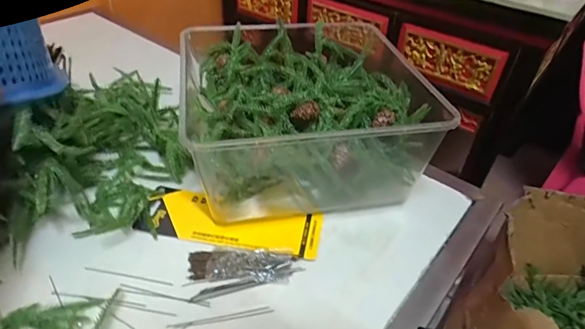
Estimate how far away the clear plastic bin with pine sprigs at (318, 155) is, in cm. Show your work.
Edge pixels: (180, 122), (460, 122)
True span: about 38.1 cm
Span in pixels = 460 - 180 = 280 px
Focal length: about 400 px
Depth = focal length * true span / span in pixels = 400 * 38.1 / 280 = 54.4 cm
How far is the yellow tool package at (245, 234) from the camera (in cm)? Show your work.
Edge pixels: (156, 209), (319, 239)
True span: about 20.5 cm
Span in pixels = sqrt((319 - 156)^2 + (239 - 209)^2) = 166 px
Depth = focal length * true span / span in pixels = 400 * 20.5 / 166 = 49.4 cm
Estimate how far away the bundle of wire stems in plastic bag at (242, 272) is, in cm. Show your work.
Edge pixels: (188, 278), (291, 257)
True span: about 11.7 cm
Span in pixels = sqrt((291 - 188)^2 + (278 - 257)^2) = 105 px
Depth = focal length * true span / span in pixels = 400 * 11.7 / 105 = 44.6 cm
